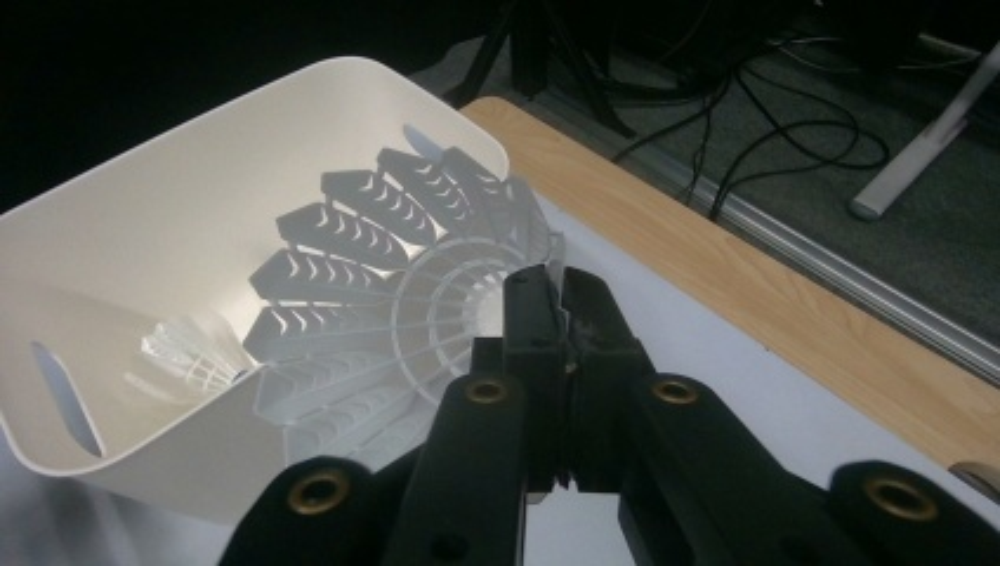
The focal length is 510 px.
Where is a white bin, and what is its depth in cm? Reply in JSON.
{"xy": [133, 251], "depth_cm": 33.2}
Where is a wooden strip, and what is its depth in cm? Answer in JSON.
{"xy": [904, 385], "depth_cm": 36.9}
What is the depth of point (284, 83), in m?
0.34
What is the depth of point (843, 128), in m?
1.43
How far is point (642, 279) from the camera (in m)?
0.41
